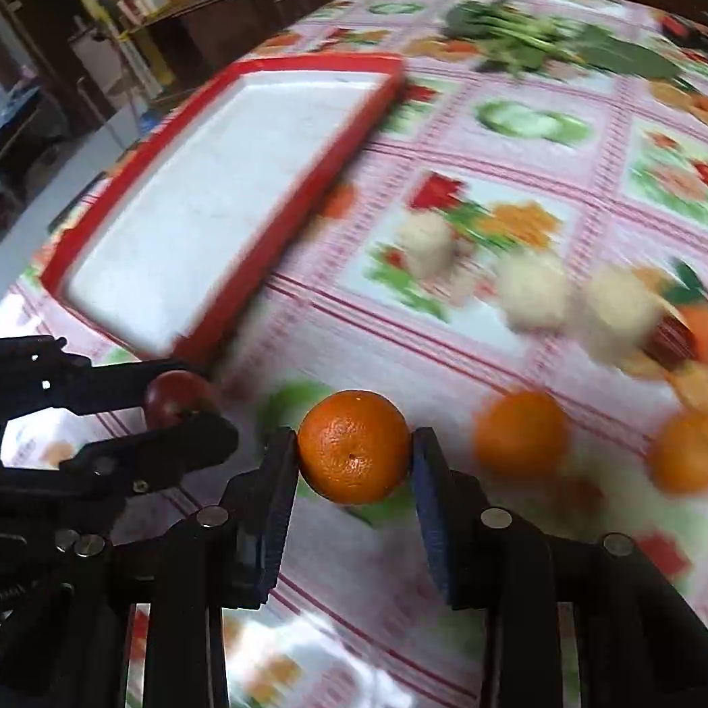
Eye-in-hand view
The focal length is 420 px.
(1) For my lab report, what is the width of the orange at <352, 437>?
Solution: about 3.0 centimeters
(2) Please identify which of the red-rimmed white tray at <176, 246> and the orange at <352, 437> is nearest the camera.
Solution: the orange
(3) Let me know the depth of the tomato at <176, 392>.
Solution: about 13.2 centimeters
